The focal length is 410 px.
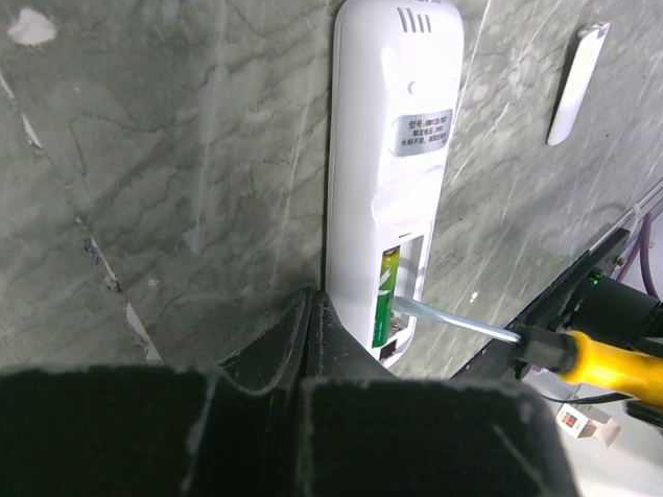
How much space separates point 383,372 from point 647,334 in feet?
1.236

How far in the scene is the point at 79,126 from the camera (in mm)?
84

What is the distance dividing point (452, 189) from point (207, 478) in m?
0.172

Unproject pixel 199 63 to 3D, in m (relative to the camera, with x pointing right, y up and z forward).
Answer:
(-0.030, 0.043, 0.093)

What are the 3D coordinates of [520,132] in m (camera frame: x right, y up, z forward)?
(0.095, 0.059, 0.205)

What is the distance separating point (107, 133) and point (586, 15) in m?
0.222

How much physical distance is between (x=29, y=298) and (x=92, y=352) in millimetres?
23

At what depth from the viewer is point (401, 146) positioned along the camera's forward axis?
118 mm

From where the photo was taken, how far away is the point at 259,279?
0.134m

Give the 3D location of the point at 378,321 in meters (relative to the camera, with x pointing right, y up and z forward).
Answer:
(0.018, -0.028, 0.156)

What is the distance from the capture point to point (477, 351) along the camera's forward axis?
1.015ft

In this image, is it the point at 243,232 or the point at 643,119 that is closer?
the point at 243,232

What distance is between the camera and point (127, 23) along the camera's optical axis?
0.267ft

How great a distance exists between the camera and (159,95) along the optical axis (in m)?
0.091

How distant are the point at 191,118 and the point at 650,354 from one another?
0.165m

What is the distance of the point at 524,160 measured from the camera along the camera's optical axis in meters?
0.222

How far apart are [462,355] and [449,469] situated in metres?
0.281

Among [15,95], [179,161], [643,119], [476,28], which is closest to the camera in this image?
[15,95]

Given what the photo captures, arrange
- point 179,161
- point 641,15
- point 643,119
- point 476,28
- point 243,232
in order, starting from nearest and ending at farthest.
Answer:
point 179,161
point 243,232
point 476,28
point 641,15
point 643,119

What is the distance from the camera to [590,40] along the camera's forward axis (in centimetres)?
19.2

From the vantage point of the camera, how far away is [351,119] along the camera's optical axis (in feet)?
0.377

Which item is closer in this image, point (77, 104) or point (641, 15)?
point (77, 104)

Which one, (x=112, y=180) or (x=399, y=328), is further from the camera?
(x=399, y=328)
